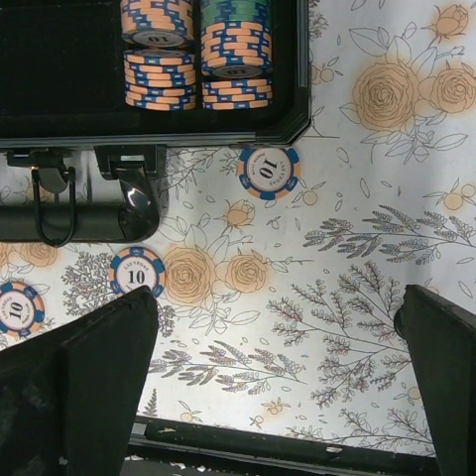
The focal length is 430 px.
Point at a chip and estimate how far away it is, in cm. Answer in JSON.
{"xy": [136, 268], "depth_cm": 28.8}
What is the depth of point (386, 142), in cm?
26.4
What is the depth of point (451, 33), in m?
0.252
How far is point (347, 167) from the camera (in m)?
0.268
